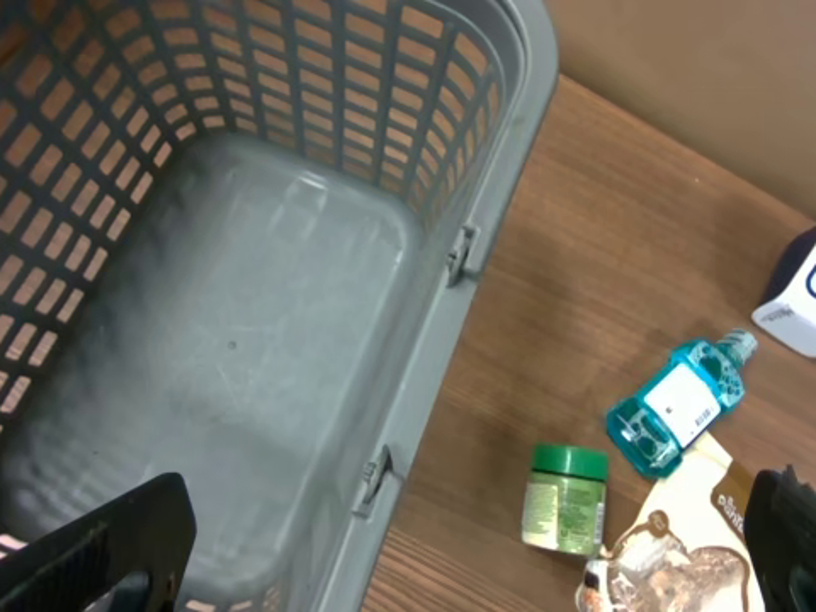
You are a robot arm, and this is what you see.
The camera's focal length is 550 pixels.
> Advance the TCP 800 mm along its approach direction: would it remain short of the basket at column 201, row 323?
no
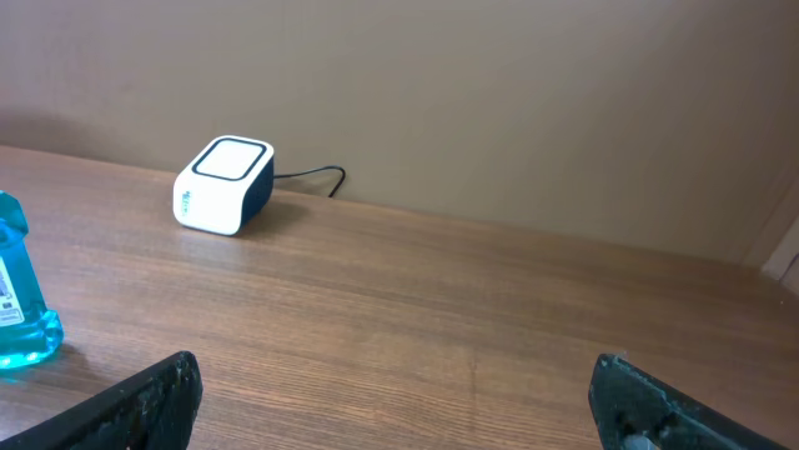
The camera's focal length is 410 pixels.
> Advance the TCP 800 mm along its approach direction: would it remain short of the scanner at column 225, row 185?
no
